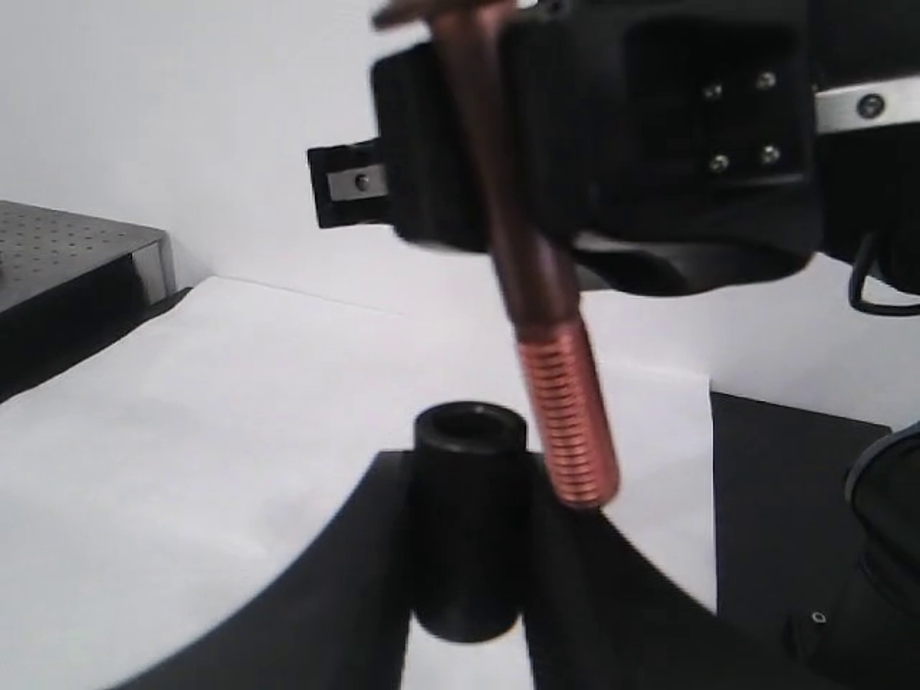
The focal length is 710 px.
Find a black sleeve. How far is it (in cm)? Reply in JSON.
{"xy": [467, 503], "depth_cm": 10.1}
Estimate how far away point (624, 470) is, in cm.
57.3
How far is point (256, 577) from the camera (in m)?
0.461
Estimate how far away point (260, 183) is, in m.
0.726
